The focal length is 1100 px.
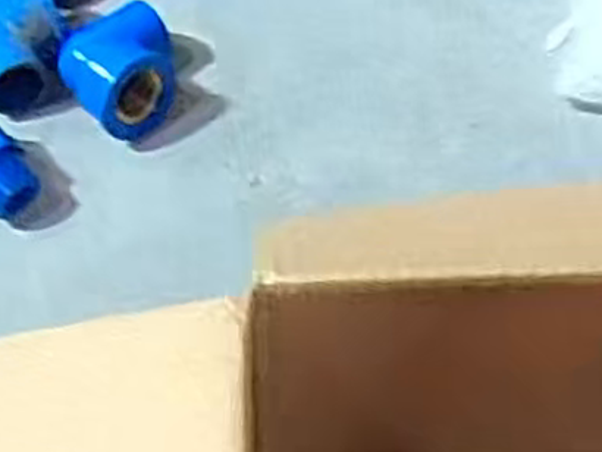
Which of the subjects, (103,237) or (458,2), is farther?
(458,2)

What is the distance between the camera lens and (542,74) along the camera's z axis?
52.4 cm

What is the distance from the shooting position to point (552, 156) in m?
0.50

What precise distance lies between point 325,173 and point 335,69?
0.06m

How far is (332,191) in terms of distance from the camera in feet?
1.61

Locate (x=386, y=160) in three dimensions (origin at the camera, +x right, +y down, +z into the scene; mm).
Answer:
(39, -29, 501)

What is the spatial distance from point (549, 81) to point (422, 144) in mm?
67

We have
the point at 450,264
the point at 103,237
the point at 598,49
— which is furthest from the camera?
the point at 598,49

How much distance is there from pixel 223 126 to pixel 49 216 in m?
0.09

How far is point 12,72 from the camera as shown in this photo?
498mm

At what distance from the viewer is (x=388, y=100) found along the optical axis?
52.4 centimetres

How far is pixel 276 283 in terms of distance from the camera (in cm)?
30.6

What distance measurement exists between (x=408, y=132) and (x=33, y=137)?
0.17 metres

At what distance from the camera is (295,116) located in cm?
51.7

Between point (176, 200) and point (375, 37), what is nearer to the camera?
point (176, 200)

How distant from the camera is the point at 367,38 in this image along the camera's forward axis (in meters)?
0.55

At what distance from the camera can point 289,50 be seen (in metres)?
0.54

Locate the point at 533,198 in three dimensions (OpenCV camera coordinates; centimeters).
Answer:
(7.8, -0.9, 37.5)

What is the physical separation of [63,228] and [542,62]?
0.24 meters

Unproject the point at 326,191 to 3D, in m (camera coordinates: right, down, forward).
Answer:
(0.011, -0.015, 0.492)

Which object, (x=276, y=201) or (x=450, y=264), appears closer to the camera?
(x=450, y=264)

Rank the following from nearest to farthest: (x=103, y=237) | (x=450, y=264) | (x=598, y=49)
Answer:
(x=450, y=264), (x=103, y=237), (x=598, y=49)

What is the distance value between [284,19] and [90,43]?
103 mm
